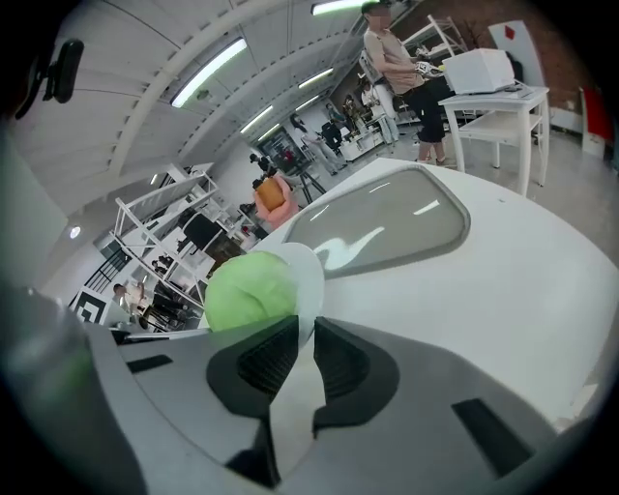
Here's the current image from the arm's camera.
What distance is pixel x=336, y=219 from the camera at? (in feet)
1.0 ft.
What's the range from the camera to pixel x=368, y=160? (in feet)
8.5 ft.
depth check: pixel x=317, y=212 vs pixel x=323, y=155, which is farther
Pixel x=323, y=155.
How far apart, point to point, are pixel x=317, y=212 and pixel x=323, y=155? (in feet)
10.4 ft.
